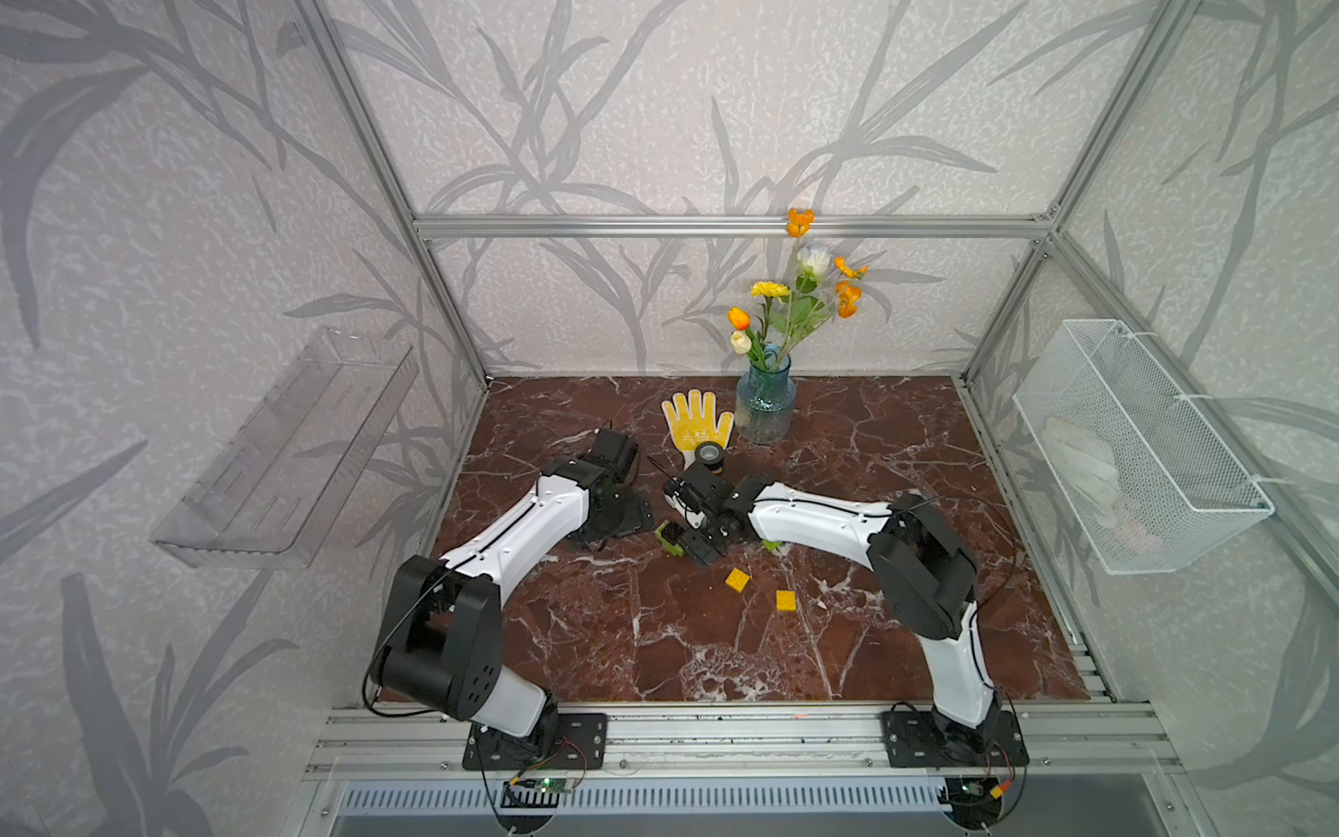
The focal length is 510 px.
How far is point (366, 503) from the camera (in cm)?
86.5
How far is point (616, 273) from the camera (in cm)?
106.4
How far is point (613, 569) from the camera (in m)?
0.93
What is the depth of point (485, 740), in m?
0.75
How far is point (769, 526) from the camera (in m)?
0.65
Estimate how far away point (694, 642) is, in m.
0.85
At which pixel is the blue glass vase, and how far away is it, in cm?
(764, 397), 104.0 cm
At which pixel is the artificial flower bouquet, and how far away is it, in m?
(787, 318), 0.968 m
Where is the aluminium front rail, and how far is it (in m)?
(647, 743), 0.765 m
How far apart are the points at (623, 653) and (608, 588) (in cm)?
11.4
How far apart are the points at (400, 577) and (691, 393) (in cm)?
80.5
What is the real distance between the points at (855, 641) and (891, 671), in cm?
6.7
